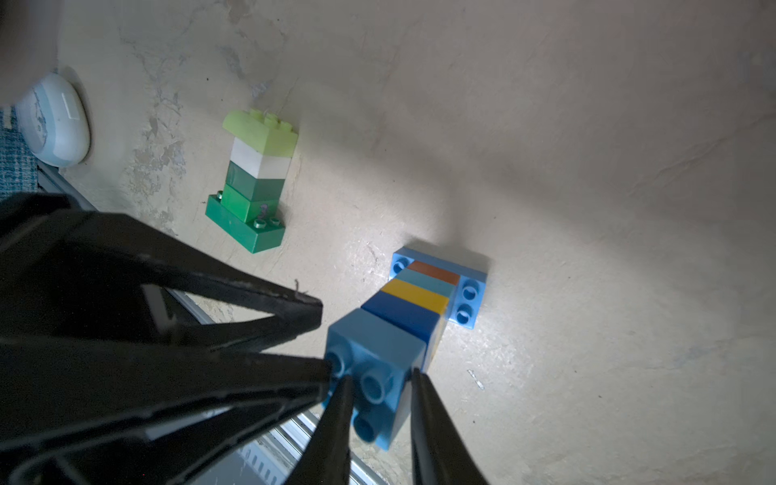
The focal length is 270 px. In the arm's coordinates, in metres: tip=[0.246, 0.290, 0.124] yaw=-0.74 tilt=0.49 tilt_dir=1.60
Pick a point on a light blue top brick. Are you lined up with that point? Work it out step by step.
Light blue top brick: at (378, 348)
Spot straight below the gripper: (385, 395)
Gap right in the picture ≈ -0.001 m
Gap up in the picture ≈ 0.018 m
Picture right, in the arm's axes = (cos(yaw), sin(yaw)) = (cos(-0.74), sin(-0.74)) = (0.738, -0.674)
Picture up, in the arm's axes = (-sin(yaw), cos(yaw)) = (0.674, 0.738)
Move = gap right × picture right + gap up × picture up = -0.001 × (0.738, -0.674) + 0.018 × (0.674, 0.738) = (0.011, 0.014) m
Goal = tip + move = (0.246, 0.290) + (0.011, 0.014) = (0.257, 0.304) m
Length of the move = √(0.011² + 0.014²) = 0.018 m
Lined up (within 0.02 m)? 0.018 < 0.02, so yes
